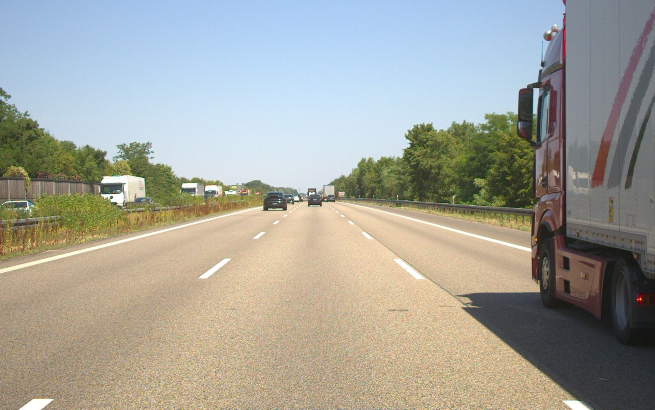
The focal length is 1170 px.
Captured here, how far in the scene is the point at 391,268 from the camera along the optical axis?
2217 centimetres

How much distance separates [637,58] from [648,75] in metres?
0.38

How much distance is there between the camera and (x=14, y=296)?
1615cm

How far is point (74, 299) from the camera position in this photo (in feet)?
51.4

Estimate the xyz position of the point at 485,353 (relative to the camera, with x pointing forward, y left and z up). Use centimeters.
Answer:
(1073, -147, -139)

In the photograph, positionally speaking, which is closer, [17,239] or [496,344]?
[496,344]

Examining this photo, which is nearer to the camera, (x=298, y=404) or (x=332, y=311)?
(x=298, y=404)

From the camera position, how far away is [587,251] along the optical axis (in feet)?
43.3

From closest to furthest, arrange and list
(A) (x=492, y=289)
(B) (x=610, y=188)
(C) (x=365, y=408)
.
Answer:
(C) (x=365, y=408) < (B) (x=610, y=188) < (A) (x=492, y=289)

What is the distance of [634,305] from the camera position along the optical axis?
36.7ft

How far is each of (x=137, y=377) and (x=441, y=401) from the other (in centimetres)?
253

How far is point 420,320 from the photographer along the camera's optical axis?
13.4 metres

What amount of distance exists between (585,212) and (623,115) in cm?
228

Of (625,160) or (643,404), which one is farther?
(625,160)

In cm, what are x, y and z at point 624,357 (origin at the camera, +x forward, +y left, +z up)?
(1060, -272, -141)

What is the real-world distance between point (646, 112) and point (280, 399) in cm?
443

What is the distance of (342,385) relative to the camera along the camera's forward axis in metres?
8.94

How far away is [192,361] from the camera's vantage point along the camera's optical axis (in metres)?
10.1

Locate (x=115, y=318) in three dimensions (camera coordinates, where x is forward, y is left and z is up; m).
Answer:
(13.49, 2.43, -1.34)

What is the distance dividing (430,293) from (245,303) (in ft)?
9.90

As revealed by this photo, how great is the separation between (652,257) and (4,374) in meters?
6.49

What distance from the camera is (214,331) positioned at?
1224 cm

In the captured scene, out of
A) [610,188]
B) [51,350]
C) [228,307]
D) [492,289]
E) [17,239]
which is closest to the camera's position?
[51,350]
